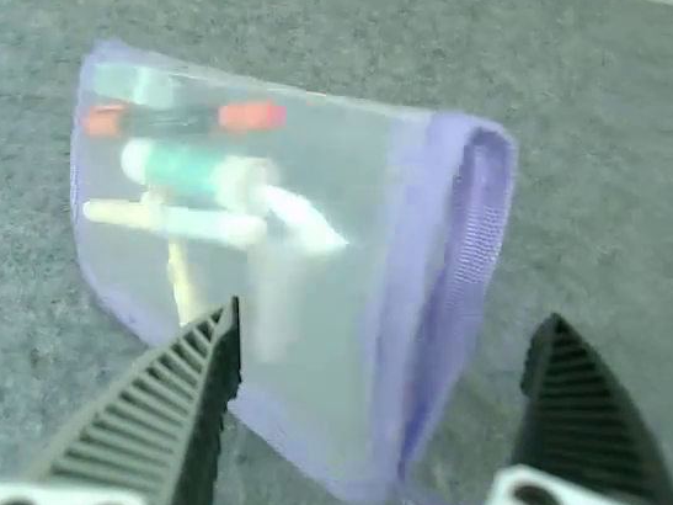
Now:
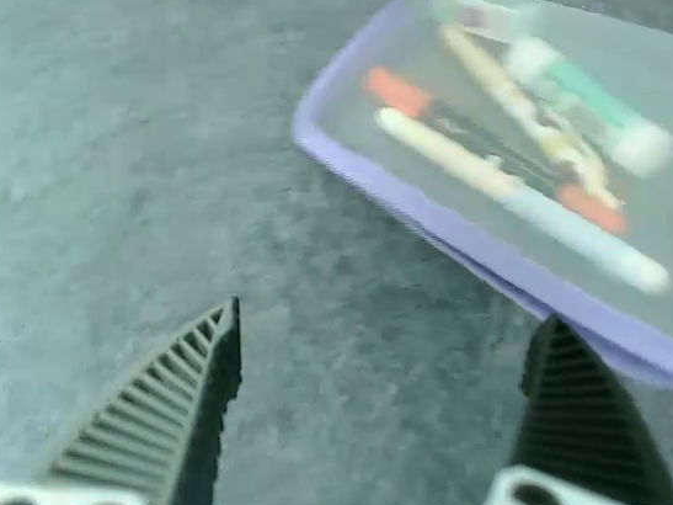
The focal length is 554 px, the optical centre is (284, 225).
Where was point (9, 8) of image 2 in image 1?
out of view
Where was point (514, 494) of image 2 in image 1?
on the gripper
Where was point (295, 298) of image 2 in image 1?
[53, 416]
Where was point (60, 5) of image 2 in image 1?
out of view
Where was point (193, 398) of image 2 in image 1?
on the gripper
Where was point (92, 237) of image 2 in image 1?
out of view
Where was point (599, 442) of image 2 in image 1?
on the gripper
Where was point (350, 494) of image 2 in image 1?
out of view
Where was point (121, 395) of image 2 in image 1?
on the gripper
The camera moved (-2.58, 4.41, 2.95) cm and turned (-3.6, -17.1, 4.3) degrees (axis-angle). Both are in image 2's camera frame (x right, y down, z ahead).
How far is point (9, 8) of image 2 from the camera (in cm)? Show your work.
Same point in image 1: out of view, so can't triangulate
Estimated depth ≈ 31.9 cm
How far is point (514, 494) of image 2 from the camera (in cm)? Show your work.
Same point in image 1: it moves with the camera, so can't triangulate
Estimated depth ≈ 7.0 cm
